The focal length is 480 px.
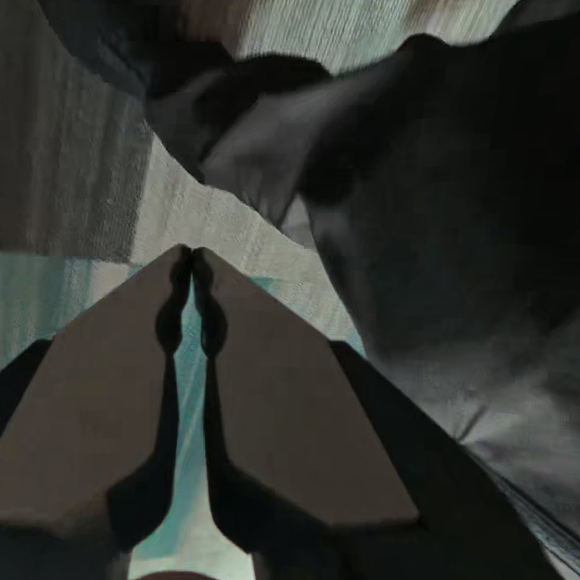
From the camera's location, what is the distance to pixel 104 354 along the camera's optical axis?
0.283 ft

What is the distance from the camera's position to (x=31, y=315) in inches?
30.39

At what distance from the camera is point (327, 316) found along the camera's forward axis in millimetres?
1093

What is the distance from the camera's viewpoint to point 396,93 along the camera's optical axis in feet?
1.19

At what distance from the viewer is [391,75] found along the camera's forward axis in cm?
37.5

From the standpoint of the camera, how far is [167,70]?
0.55 metres

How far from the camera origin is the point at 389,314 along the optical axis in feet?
1.05

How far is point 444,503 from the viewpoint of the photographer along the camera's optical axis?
7.2 centimetres

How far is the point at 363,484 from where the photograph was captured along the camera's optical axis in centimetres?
7.2

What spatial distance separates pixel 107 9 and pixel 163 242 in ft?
1.23

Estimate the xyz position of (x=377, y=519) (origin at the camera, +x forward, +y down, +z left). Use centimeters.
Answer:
(6.8, 3.1, -1.1)

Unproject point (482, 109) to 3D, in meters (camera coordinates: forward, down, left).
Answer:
(0.295, -0.100, -0.100)

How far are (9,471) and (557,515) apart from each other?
273 millimetres

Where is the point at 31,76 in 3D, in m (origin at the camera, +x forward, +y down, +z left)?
(0.601, -0.294, 0.359)
